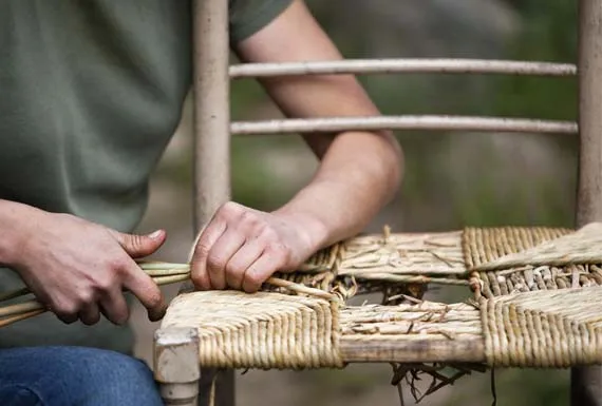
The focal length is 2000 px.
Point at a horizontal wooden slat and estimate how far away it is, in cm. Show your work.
Position in the image: (403, 68)
Opposite edges: (229, 71), (575, 68)
Span in pixels = √((575 − 229)² + (71 − 68)²) = 346 px
Real span ≈ 35.0 cm
Depth = focal length × real span ÷ span in pixels = 2000 × 35.0 ÷ 346 = 202.3 cm
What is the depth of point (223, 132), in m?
2.014
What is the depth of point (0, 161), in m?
1.889
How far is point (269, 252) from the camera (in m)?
1.787
